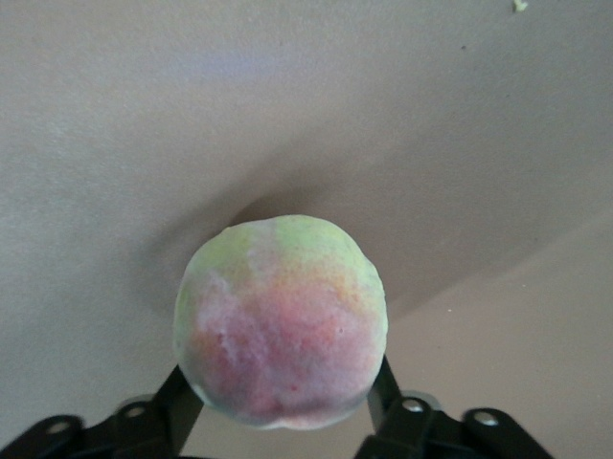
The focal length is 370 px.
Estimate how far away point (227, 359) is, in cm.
10.6
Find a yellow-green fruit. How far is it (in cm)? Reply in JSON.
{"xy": [282, 317], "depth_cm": 10.7}
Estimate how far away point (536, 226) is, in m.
0.174
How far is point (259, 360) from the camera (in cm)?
10.6
